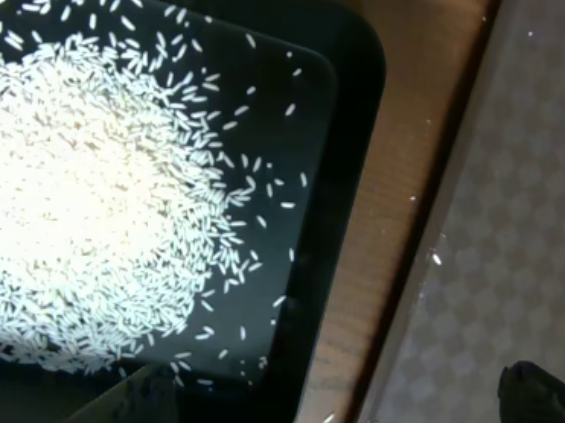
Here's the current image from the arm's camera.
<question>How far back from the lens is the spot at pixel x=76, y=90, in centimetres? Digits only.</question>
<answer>21.7</answer>
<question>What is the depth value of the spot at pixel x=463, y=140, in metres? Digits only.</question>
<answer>0.240</answer>
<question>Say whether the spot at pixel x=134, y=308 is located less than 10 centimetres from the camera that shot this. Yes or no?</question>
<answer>No.</answer>
